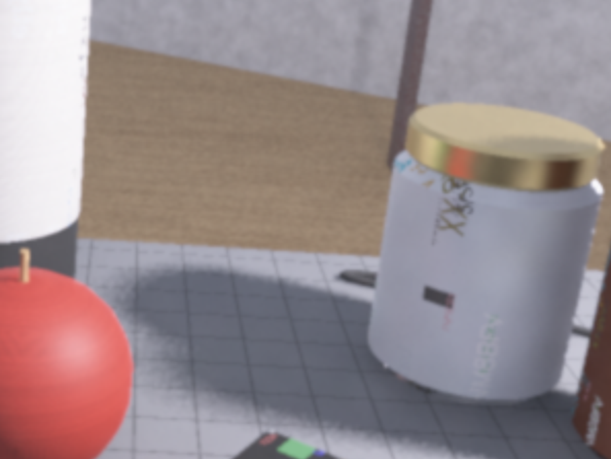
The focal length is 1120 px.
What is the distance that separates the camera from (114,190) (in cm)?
279.6

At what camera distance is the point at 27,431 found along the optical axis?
1.059ft

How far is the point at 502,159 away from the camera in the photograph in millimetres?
414

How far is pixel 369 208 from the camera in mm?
2892

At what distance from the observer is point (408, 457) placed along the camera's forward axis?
406 millimetres

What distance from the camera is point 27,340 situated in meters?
0.324

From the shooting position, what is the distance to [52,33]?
42.5 centimetres

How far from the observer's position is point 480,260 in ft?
1.392

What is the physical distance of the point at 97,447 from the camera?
13.52 inches
